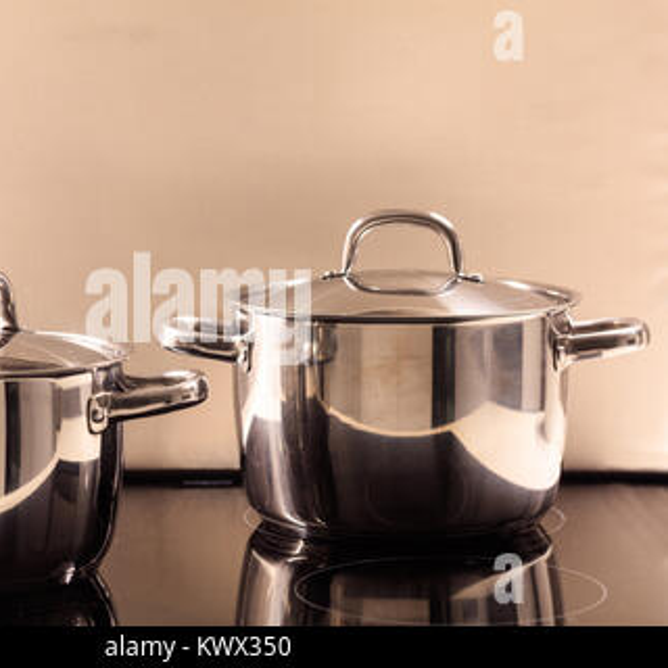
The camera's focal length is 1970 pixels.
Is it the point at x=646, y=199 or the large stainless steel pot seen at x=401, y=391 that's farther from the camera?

the point at x=646, y=199

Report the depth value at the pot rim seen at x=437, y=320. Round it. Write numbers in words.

four feet

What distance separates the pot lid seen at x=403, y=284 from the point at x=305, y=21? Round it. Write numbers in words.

one foot

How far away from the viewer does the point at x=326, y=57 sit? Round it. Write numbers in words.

five feet

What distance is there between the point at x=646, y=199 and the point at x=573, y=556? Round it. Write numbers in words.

one foot

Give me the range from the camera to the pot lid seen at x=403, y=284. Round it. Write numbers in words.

five feet

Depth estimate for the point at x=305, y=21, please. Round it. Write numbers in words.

five feet

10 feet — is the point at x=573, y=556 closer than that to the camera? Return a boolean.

true

